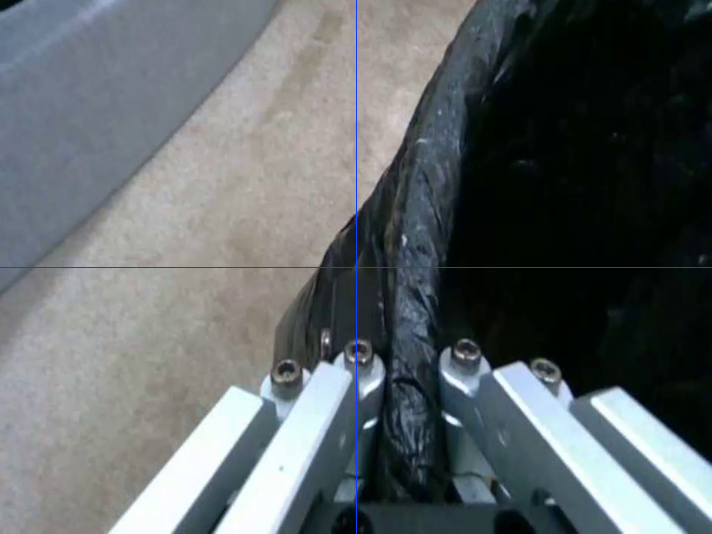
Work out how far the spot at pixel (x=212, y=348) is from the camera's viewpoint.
41.7 cm.
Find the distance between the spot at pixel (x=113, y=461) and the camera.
35.8 cm.
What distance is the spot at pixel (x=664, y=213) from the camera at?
18.4 cm.
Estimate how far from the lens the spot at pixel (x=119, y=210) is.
48.1 cm.
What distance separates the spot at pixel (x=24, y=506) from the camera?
33.4 cm.
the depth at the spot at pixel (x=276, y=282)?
46.3 cm.
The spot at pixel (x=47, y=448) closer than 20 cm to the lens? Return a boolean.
False
